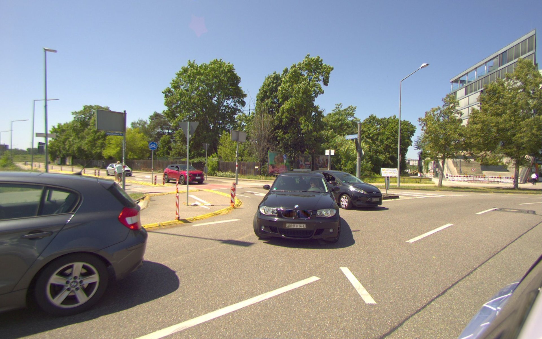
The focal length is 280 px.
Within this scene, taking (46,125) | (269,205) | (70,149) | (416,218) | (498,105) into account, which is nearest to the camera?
(269,205)

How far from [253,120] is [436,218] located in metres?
29.0

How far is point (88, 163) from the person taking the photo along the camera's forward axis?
6967 centimetres

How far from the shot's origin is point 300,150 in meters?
37.9

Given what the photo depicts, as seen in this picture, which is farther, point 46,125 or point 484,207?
point 46,125

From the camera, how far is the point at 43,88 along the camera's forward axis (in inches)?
678

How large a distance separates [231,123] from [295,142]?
19.9m

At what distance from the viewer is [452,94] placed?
27146mm

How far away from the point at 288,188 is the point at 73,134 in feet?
254

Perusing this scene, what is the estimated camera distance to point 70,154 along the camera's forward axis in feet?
259

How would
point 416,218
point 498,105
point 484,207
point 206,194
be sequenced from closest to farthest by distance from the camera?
point 416,218, point 484,207, point 206,194, point 498,105

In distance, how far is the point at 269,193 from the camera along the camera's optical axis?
640 centimetres

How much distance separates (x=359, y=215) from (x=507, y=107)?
1116 inches

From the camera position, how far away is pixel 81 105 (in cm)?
6881

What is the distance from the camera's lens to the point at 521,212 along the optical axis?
995 cm

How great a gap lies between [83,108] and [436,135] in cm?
7584

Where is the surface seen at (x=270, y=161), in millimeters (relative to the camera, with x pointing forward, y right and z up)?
(34672, 329, 603)

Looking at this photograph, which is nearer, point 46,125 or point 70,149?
point 46,125

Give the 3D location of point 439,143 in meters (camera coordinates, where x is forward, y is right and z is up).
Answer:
(25.77, 15.83, 2.03)

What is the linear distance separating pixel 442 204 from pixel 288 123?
26.3m

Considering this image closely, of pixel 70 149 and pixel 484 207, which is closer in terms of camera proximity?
pixel 484 207

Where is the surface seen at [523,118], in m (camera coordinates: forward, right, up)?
(26.41, 24.15, 4.33)

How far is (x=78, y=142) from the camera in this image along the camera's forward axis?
65.6 metres
